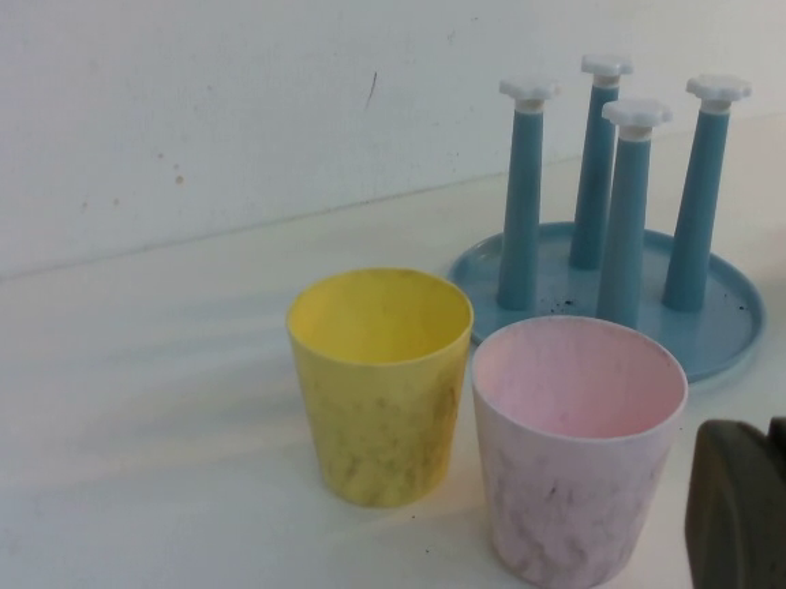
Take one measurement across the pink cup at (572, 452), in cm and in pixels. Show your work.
True size ≈ 6.6 cm
Endpoints: (481, 452), (667, 452)
Size in the image = 667 − 481 = 186 px
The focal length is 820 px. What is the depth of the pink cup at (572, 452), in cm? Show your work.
Distance from the camera = focal length × true size / size in the image = 820 × 6.6 / 186 = 29.1 cm
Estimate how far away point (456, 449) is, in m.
0.396
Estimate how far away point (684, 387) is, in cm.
29.4
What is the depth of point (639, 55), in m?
0.712
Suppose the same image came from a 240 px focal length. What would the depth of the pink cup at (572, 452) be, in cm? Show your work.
Distance from the camera = focal length × true size / size in the image = 240 × 6.6 / 186 = 8.5 cm
